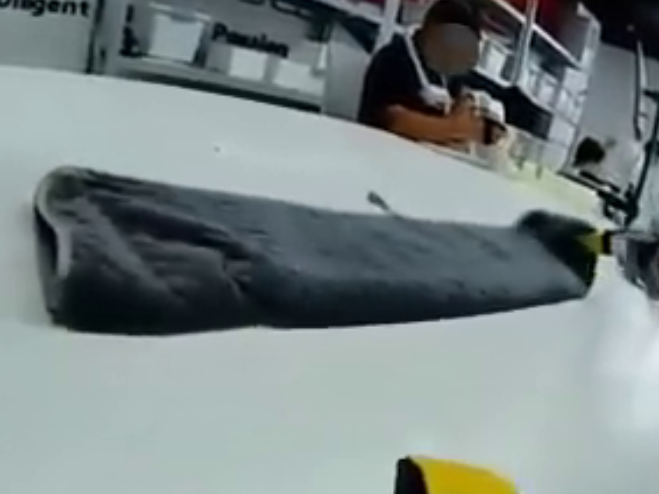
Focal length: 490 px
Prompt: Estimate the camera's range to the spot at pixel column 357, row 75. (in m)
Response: About 1.925m

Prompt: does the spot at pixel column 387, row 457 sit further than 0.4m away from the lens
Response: No

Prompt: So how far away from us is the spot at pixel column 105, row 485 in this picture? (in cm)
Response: About 14.5cm

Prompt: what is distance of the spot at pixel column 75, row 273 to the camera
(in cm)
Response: About 21.0cm

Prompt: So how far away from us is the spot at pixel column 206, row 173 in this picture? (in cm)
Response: About 51.5cm

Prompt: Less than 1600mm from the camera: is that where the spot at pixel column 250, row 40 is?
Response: No

